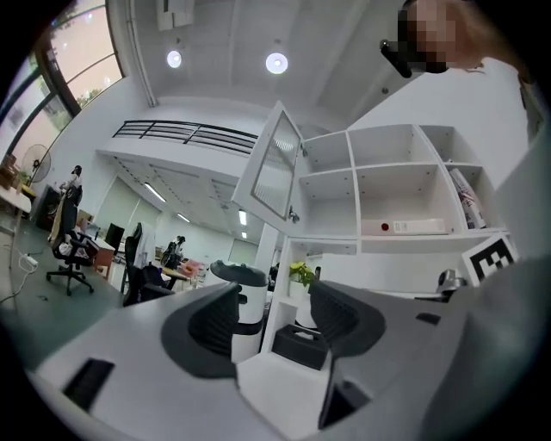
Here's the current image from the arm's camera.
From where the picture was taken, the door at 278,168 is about 0.50 meters away.
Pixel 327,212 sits 0.74 meters from the camera.
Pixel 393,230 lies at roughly 0.34 meters from the camera.
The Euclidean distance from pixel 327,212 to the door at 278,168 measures 0.41 meters.
